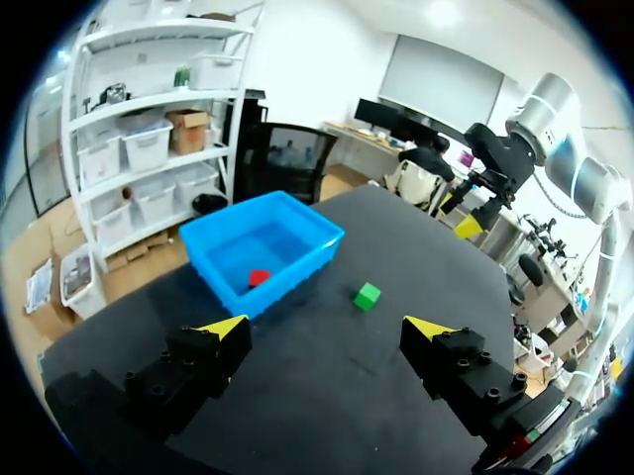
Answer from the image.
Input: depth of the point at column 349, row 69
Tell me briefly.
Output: It's roughly 2.186 meters from the lens.
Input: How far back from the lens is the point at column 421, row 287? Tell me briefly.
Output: I'd say 0.418 meters.
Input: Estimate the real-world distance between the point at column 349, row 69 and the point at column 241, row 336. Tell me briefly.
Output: Around 3.260 meters.
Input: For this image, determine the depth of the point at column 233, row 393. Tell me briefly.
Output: It's roughly 0.178 meters from the lens.
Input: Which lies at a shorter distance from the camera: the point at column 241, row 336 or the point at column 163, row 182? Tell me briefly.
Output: Looks like the point at column 241, row 336.
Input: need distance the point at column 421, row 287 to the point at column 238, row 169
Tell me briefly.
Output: Just about 1.490 meters.
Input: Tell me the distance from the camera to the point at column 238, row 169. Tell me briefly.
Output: Approximately 1.429 meters.
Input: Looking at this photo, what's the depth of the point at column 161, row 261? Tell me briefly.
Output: Maybe 1.041 meters.
